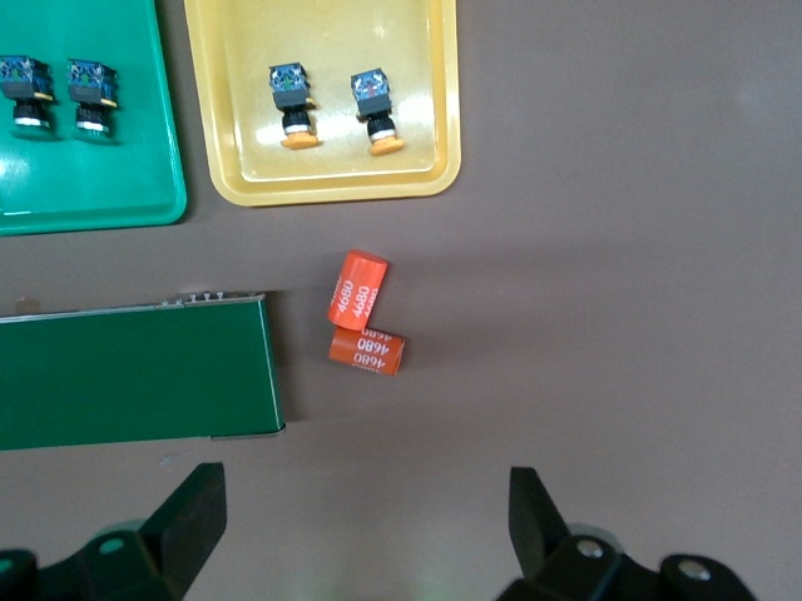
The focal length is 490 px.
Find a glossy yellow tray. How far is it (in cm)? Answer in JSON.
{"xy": [341, 38], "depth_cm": 50.1}
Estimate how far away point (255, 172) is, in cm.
53.6
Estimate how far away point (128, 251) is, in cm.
55.7
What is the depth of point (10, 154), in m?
0.532
